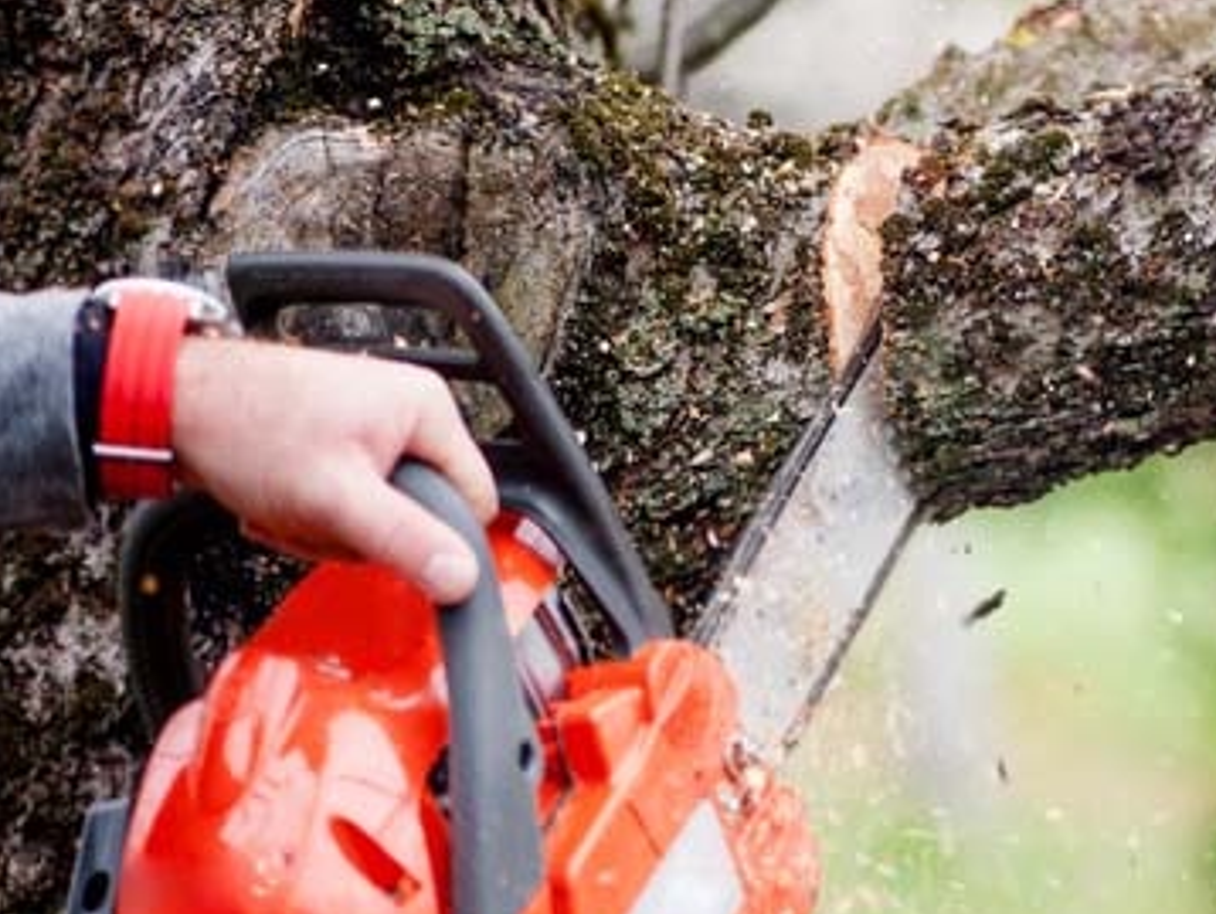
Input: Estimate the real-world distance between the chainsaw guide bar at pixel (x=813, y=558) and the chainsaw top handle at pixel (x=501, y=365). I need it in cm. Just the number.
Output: 29.9
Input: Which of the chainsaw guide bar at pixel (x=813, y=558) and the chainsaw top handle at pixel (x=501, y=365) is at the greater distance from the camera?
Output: chainsaw guide bar
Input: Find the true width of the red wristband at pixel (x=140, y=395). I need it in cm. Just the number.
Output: 2.2
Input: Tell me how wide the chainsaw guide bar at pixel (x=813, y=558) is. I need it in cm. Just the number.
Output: 5.8
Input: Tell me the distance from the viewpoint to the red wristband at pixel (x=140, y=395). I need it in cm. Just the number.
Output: 105.3
